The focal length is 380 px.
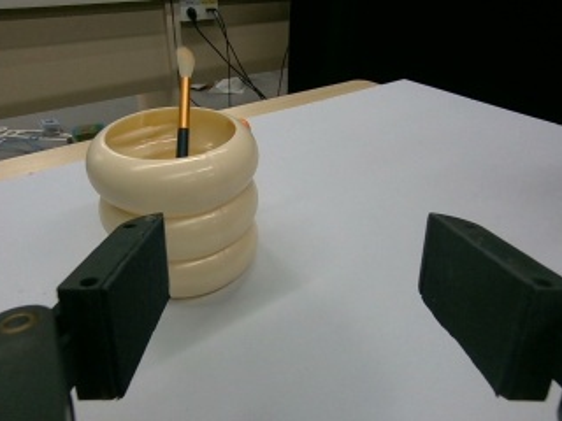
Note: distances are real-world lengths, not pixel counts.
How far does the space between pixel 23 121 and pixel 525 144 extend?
2.347m

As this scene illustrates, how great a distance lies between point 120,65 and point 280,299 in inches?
60.30

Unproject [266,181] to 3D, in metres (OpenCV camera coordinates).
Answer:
(-0.015, -0.029, 0.376)

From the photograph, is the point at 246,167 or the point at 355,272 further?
the point at 355,272

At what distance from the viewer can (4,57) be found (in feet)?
4.123

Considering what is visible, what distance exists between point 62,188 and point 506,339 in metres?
0.374

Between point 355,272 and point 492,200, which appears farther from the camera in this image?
point 492,200

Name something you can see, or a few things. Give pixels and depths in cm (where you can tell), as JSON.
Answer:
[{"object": "pot", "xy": [174, 199], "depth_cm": 19.8}, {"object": "brush", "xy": [183, 100]}]

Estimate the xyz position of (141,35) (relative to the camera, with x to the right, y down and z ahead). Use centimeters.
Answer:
(-55.2, -69.0, 147.4)

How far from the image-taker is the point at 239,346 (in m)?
0.220

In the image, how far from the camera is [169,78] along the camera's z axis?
1.629 metres

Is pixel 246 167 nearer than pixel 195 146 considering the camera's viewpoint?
Yes

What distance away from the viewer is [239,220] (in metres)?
0.235

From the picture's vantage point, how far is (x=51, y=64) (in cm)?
135.0

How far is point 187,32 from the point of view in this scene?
1545mm

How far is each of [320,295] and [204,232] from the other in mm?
92

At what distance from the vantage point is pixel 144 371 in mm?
203

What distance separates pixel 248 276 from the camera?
26.8 cm
